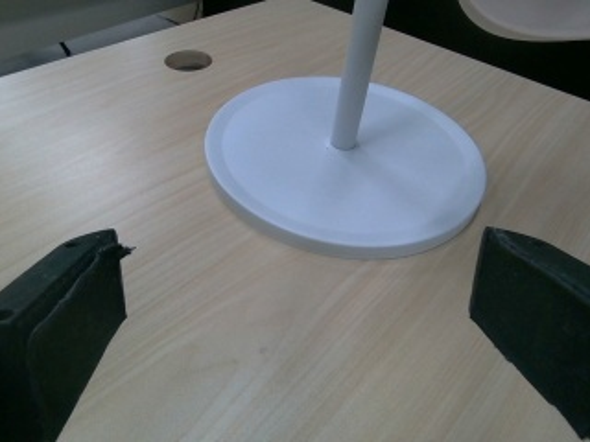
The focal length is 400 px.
### Tell me the distance from the viewpoint to pixel x=515, y=339. Answer in a sentence.
The z-distance from the camera to pixel x=515, y=339 is 8.6 cm.

### Estimate how far from the lens pixel x=200, y=350 is. Answer in a sentence.
Looking through the camera, pixel x=200, y=350 is about 19.2 cm away.

### Which is at less depth: pixel x=85, y=216 or pixel x=299, y=34? Answer in a sentence.
Checking pixel x=85, y=216 against pixel x=299, y=34, the one with less depth is pixel x=85, y=216.

### From this vantage point, how far off is pixel x=244, y=253? Answer in a sentence.
The distance between the lens and pixel x=244, y=253 is 23.6 cm.

### Depth reading at pixel x=257, y=118? Answer in a sentence.
From the lens, pixel x=257, y=118 is about 31.8 cm away.

### Let me know the depth of pixel x=91, y=347. Answer in a sentence.
Pixel x=91, y=347 has a depth from the camera of 7.5 cm.

### Determine the distance from pixel x=91, y=347 to pixel x=257, y=118. Answer in a sentence.
Pixel x=91, y=347 and pixel x=257, y=118 sit about 26.6 cm from each other.

